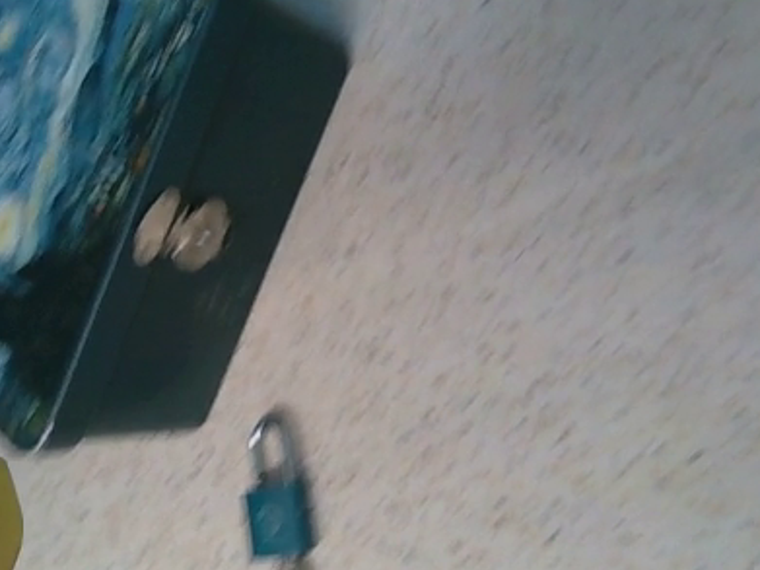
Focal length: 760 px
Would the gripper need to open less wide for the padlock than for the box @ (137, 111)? Yes.
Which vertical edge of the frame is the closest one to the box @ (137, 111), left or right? Left.
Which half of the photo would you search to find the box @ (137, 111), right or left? Left.
